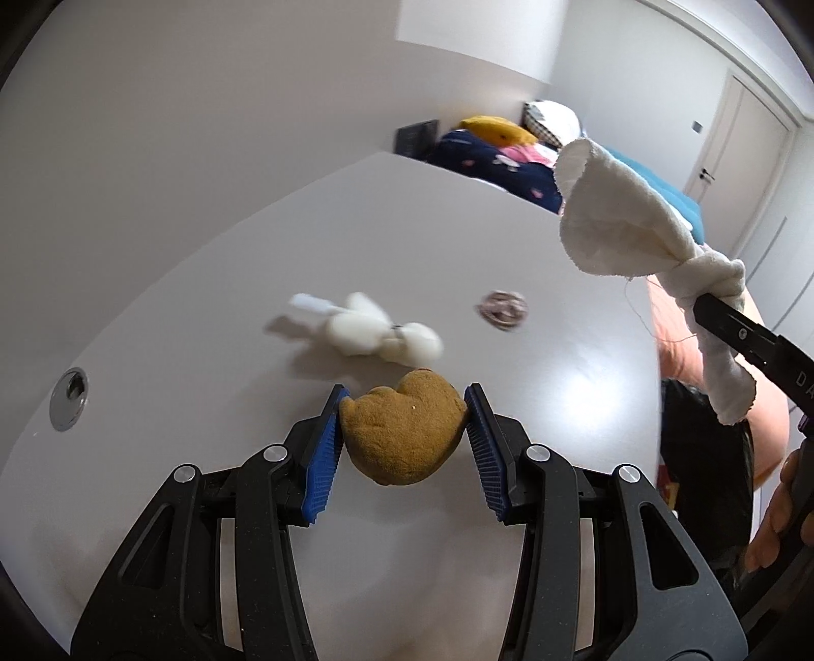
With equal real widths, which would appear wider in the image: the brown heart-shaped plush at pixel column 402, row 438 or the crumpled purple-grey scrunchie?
the brown heart-shaped plush

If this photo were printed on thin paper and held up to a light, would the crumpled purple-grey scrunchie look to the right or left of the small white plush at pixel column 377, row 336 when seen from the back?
left

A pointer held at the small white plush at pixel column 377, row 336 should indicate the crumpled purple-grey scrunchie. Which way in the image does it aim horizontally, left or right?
right

